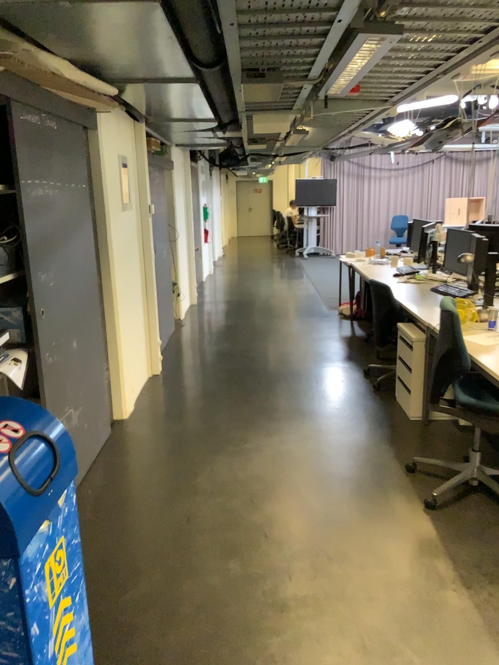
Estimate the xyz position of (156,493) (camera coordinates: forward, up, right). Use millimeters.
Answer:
(3047, -923, -507)

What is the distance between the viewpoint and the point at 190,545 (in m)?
2.59

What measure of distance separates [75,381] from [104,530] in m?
0.79

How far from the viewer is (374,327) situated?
497cm

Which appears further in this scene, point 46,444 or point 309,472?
point 309,472

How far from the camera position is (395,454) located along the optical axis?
3432 mm

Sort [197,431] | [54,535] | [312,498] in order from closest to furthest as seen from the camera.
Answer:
[54,535] < [312,498] < [197,431]

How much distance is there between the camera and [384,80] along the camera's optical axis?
2.89 metres

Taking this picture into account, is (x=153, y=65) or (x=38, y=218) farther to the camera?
(x=38, y=218)

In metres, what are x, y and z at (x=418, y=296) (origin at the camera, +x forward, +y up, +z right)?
(4.46, 0.23, 1.36)

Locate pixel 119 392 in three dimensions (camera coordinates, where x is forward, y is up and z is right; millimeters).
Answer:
(4137, -499, -958)

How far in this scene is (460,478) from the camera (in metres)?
2.90

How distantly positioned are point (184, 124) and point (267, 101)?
7.36ft

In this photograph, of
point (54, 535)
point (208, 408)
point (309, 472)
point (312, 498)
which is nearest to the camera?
point (54, 535)

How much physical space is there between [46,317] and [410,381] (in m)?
2.41

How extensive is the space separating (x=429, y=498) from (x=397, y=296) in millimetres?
1818

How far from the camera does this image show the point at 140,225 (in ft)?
15.4

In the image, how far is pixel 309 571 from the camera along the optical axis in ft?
7.86

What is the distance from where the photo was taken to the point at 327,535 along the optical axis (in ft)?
8.69

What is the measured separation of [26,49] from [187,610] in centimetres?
233

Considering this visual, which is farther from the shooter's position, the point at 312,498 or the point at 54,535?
the point at 312,498

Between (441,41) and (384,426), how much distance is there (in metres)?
2.49

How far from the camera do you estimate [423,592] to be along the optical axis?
227cm
